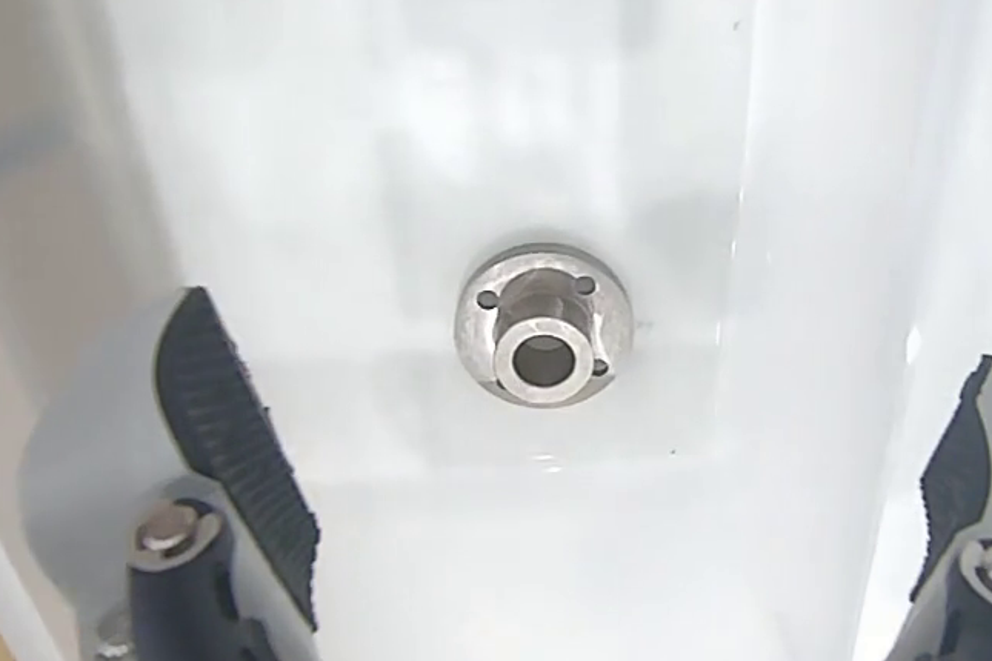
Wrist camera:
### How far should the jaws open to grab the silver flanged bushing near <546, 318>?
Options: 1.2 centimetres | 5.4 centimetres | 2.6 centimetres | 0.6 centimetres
5.4 centimetres

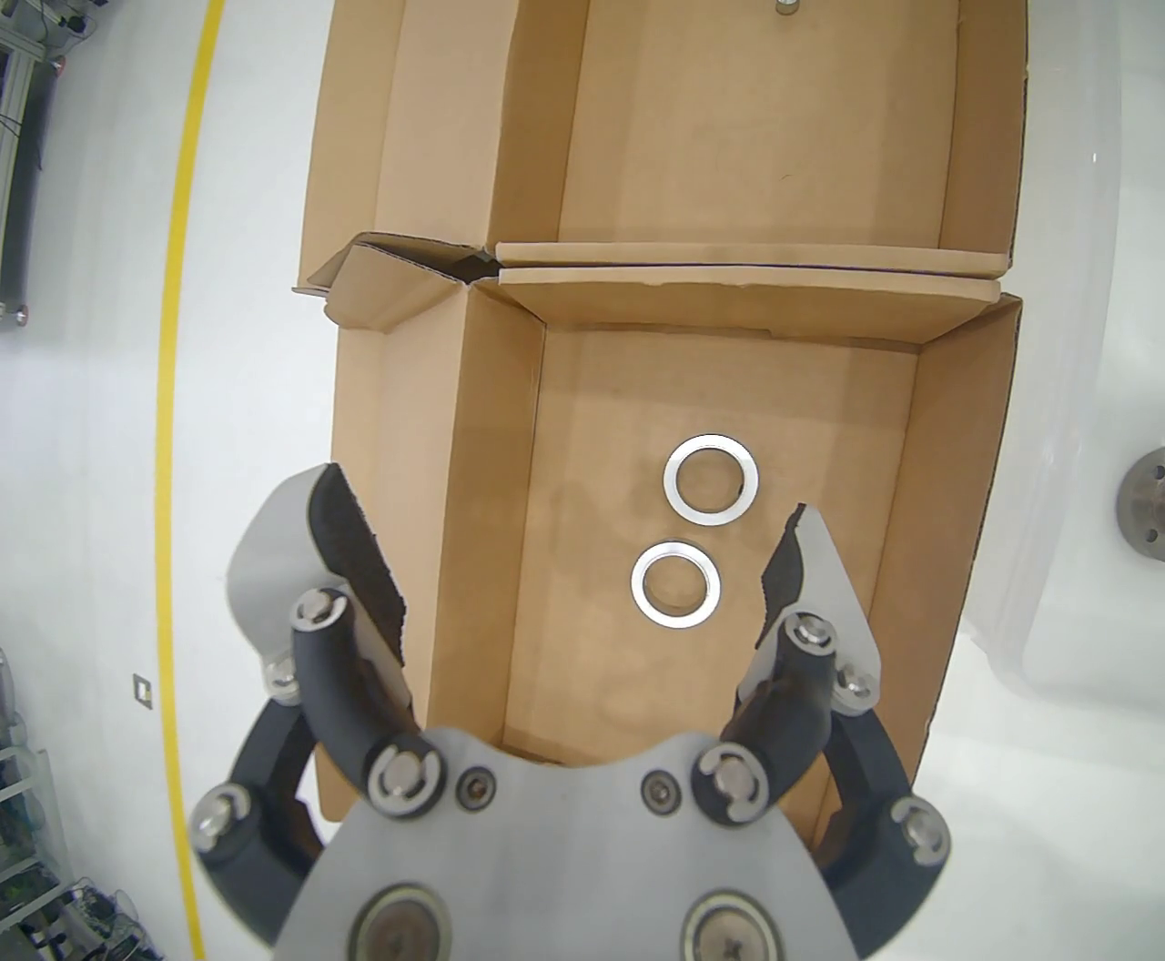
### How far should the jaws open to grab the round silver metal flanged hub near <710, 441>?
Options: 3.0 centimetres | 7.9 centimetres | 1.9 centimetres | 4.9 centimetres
4.9 centimetres

